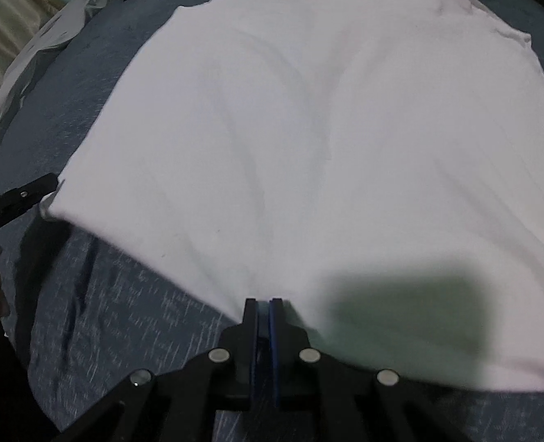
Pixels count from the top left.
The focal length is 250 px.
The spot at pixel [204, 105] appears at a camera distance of 15 cm.
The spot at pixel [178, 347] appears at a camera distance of 12 cm.
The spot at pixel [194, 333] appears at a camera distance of 12 cm.
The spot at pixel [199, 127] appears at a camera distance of 15 cm.
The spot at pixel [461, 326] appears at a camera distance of 8 cm.
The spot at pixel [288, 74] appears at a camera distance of 15 cm.
